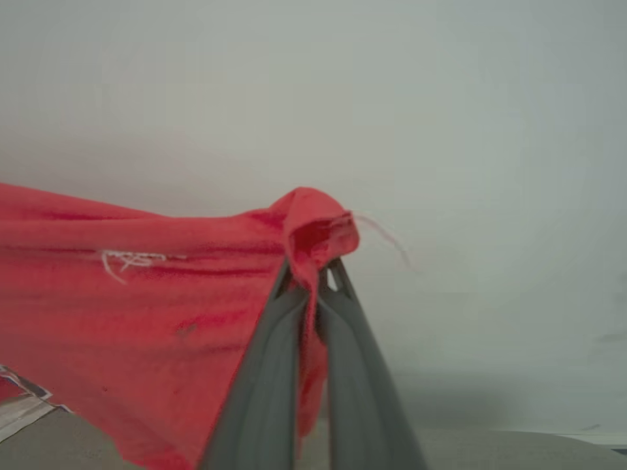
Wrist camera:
Question: The point at column 580, row 384 is less than 30 cm from camera, true? Format: JSON
Answer: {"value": false}

Question: Estimate, in the real 3D scene, the distance from the point at column 580, row 384 to the point at column 128, row 104. I need it in cm. Format: JSON
Answer: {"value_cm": 60}

Question: Ranking the point at column 503, row 416 and the point at column 128, row 104 by distance from the camera, which comes out farther? Format: JSON
Answer: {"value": "point at column 503, row 416"}

Question: What depth would a depth sensor at the camera report for the point at column 165, row 71 (cm)? Format: JSON
Answer: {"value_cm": 21}

Question: What's the range from the camera to the point at column 501, row 211 (cm)? Format: JSON
Answer: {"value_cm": 27}

Question: Tell me the distance from the viewpoint to the point at column 594, row 307. I need it in cm. Format: JSON
Answer: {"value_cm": 33}

Question: Find the depth of the point at column 119, row 172. I need it in cm. Format: JSON
Answer: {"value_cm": 25}

